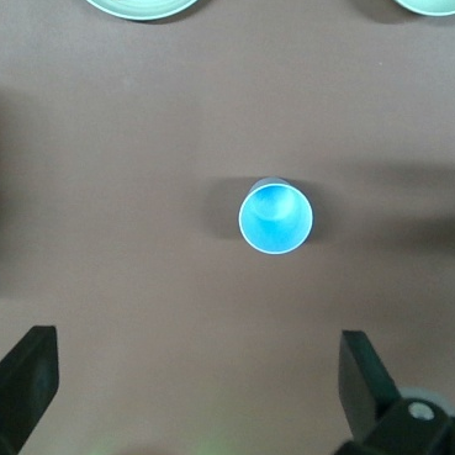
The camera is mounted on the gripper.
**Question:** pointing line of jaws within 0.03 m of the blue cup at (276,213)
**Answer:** no

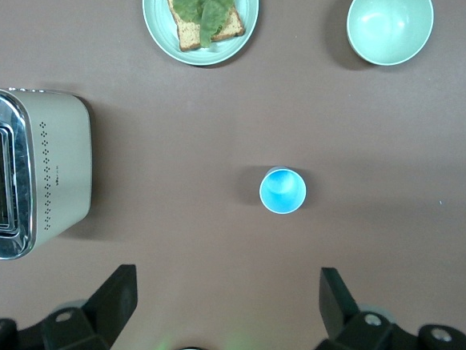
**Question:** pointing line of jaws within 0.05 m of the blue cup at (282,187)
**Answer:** no

